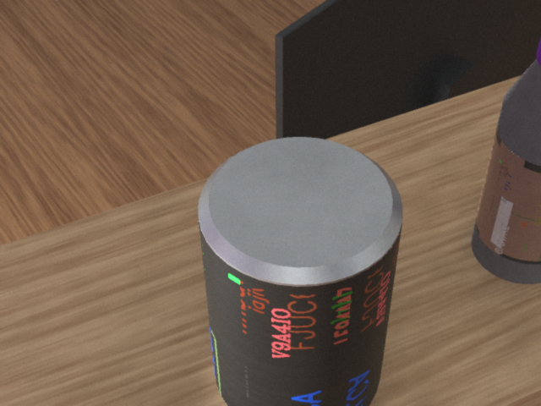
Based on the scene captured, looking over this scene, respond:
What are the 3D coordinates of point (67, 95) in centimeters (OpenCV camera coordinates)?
(-33.0, -17.5, 138.1)

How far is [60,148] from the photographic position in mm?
1290

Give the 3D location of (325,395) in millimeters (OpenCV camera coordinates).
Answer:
(22, 75, 333)

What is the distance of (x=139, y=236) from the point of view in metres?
0.442

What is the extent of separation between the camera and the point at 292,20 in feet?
5.000

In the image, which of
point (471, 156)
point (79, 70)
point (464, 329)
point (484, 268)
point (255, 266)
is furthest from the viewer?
point (79, 70)

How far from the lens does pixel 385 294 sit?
312 millimetres

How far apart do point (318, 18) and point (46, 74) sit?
32.68 inches

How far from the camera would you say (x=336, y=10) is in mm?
722

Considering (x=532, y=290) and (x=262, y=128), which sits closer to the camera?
(x=532, y=290)

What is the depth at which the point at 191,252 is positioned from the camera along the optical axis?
43.4cm

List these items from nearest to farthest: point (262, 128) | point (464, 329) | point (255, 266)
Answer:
point (255, 266) < point (464, 329) < point (262, 128)

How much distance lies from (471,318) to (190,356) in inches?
5.24

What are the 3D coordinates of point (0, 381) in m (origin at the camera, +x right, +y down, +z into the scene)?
(-0.121, 0.080, 0.381)

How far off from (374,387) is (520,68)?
90.0cm

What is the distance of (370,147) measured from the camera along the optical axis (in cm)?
48.8

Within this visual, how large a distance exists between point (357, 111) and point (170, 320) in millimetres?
481

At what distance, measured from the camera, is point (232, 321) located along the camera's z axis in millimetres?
313

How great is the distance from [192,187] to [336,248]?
19.3 centimetres

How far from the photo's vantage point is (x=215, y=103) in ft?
4.465

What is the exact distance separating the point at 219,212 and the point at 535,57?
1.001 m

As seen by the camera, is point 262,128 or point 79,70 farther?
point 79,70
